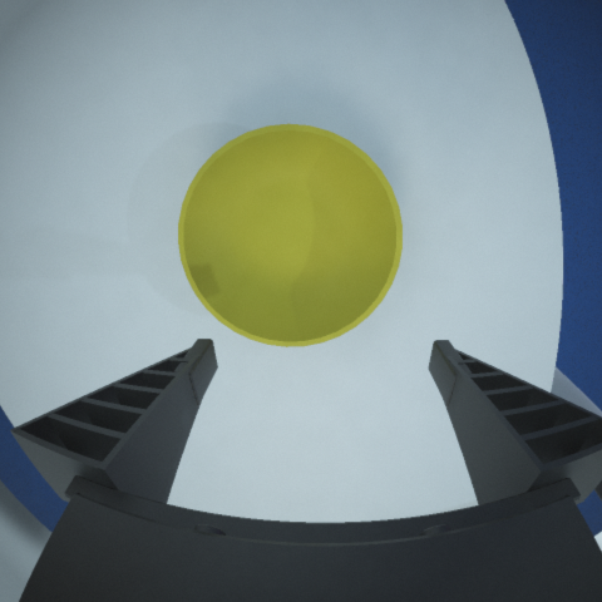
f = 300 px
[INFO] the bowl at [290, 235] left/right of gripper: Left.
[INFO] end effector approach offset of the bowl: 0.069 meters.
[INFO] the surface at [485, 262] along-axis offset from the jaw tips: 0.072 meters.
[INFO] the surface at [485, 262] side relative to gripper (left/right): Right.
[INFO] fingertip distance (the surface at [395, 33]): 0.170 meters.
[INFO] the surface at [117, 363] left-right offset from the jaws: 0.155 meters to the left.
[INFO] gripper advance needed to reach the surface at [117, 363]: 0.070 meters.
